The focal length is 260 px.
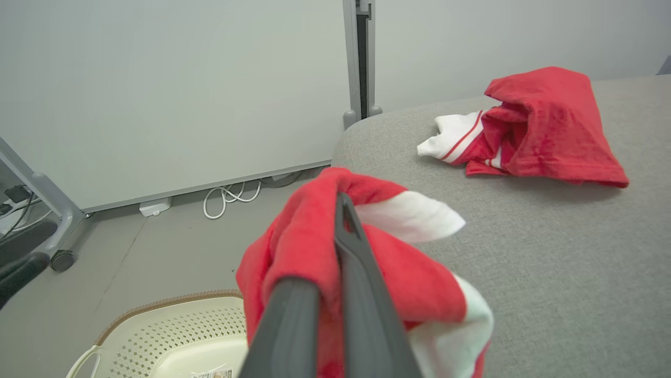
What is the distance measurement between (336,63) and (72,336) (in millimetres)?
941

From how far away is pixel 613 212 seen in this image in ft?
0.773

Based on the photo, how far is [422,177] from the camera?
1.049 ft

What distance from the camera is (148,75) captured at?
2.005 ft

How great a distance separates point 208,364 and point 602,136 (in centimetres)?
69.8

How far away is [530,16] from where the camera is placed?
64.6 centimetres

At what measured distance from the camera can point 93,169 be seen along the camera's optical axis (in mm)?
741

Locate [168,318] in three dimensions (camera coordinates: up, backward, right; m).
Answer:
(-0.248, -0.473, -0.311)

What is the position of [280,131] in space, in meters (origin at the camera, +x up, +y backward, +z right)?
(0.165, -0.765, -0.158)

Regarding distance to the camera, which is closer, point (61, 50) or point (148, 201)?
point (61, 50)

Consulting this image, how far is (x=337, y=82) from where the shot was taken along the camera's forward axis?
2.298 feet

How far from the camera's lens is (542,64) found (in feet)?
2.431

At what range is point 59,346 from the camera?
1.840 feet

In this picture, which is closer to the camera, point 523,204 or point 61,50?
point 523,204

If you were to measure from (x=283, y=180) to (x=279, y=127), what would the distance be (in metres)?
0.223

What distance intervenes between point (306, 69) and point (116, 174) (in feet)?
2.155
